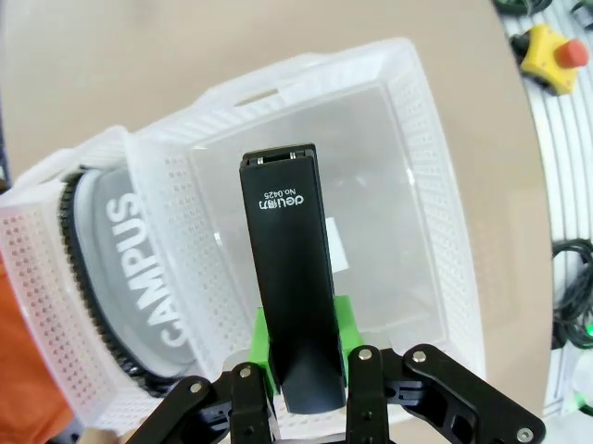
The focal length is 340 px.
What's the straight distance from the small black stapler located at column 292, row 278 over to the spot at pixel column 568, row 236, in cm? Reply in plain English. I get 50.6 cm.
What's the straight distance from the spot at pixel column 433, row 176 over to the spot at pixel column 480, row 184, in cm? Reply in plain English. I get 8.0 cm.
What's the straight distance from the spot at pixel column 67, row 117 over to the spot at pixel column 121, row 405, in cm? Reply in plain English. I get 34.6 cm.
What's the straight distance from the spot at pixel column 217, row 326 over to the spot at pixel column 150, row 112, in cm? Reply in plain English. I get 21.0 cm.
